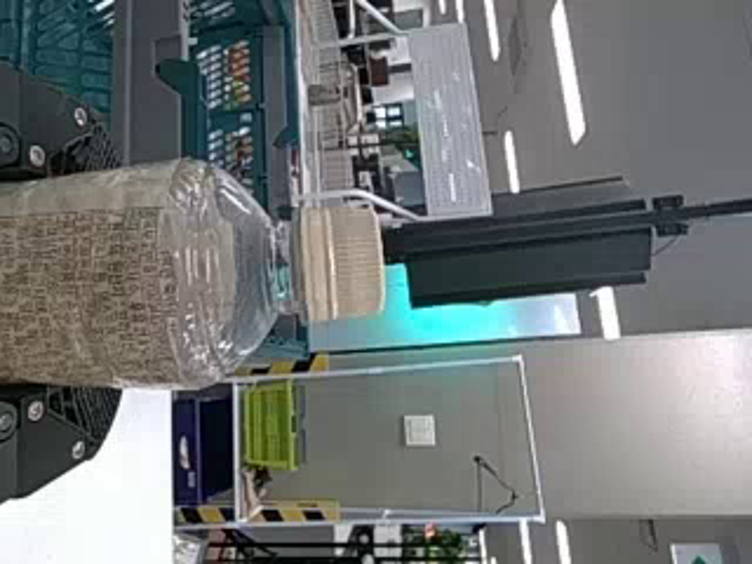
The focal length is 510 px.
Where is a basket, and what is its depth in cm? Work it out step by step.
Position in the image: (273, 405)
Edges: (273, 384), (273, 468)
Apparent size = 468 - 384 = 84 px
Physical size ≈ 31.7 cm
Distance = focal length · physical size / apparent size = 510 · 31.7 / 84 = 192.5 cm
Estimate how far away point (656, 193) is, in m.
3.078
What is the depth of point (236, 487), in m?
1.892
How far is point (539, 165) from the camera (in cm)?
517.9
